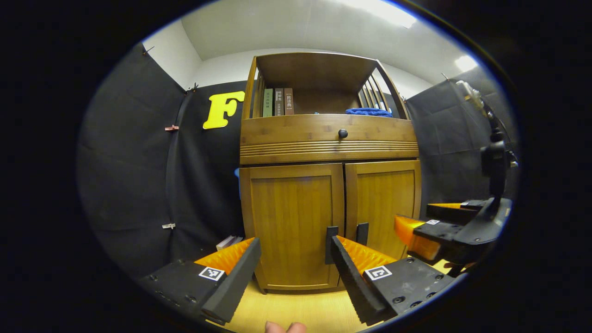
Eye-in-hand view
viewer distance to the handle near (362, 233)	34.3 cm.
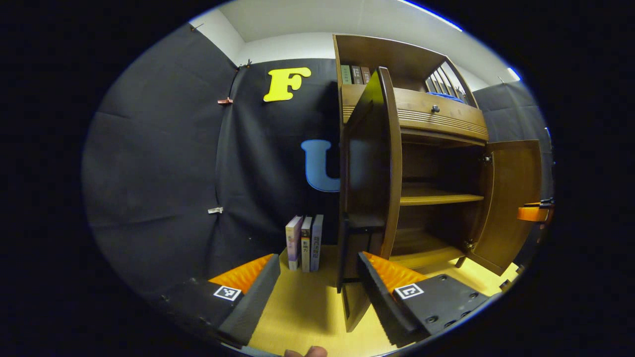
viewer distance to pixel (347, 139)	37.4 cm.
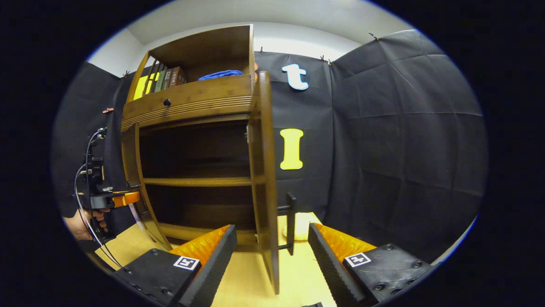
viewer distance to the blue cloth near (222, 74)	19.0 cm.
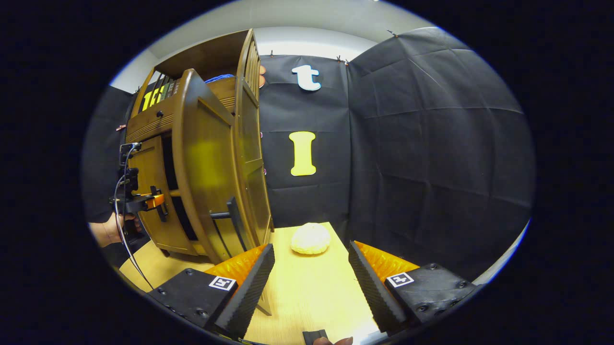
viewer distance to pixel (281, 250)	25.0 cm.
